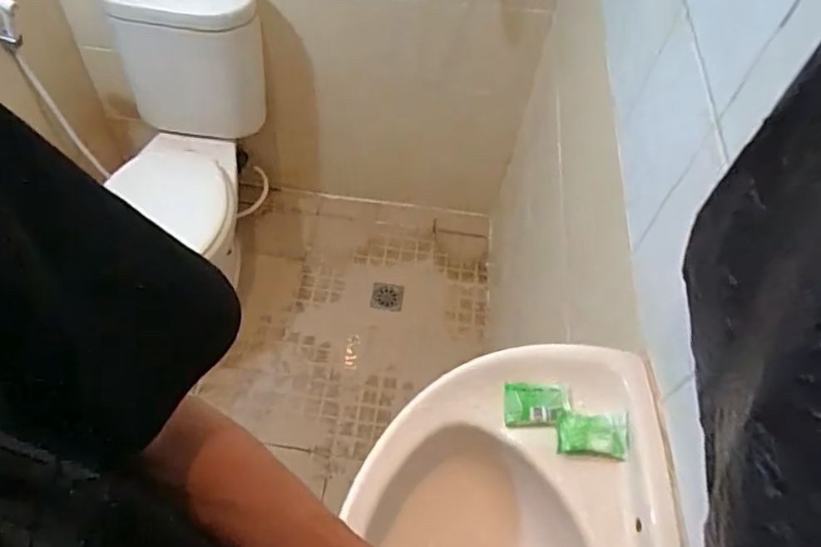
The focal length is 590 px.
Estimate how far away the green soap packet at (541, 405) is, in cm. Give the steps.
Opposite edges: (503, 405), (571, 405)
Physical span ≈ 6.9 cm
Span in the image = 571 - 503 = 68 px
Depth = focal length · physical span / span in the image = 590 · 6.9 / 68 = 59.9 cm
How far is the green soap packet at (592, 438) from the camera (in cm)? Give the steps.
Opposite edges: (556, 436), (628, 436)
Physical span ≈ 7.0 cm
Span in the image = 628 - 556 = 72 px
Depth = focal length · physical span / span in the image = 590 · 7.0 / 72 = 57.4 cm
